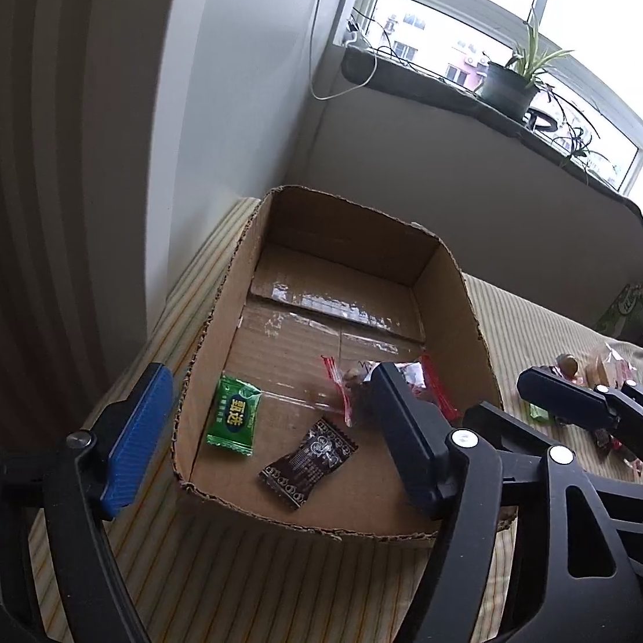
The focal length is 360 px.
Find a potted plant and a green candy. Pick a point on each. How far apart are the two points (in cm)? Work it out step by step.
Potted plant: pixel (511, 84), depth ~ 59.6 cm
Green candy: pixel (231, 429), depth ~ 17.8 cm
Gap in the image plane ~ 77.5 cm
Depth gap = 59.6 - 17.8 = 41.8 cm
Distance = sqrt(gap in the image plane**2 + depth gap**2) = sqrt(77.5**2 + 41.8**2) = 88.1 cm
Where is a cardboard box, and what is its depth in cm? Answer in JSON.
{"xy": [324, 275], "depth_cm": 31.3}
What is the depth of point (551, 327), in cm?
35.8
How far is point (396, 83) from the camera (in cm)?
62.8
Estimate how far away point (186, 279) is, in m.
0.28
